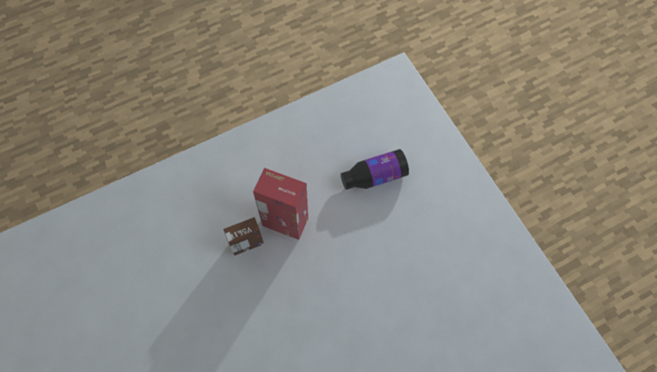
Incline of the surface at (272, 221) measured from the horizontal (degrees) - 90 deg
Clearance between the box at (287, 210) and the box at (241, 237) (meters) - 0.01m
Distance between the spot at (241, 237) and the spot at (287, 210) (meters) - 0.09m
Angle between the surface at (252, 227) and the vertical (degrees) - 89 deg
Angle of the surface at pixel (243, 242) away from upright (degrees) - 0 deg
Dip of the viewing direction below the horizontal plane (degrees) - 67 deg
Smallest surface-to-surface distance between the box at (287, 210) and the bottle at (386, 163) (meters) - 0.08m
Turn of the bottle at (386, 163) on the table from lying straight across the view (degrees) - 19 deg
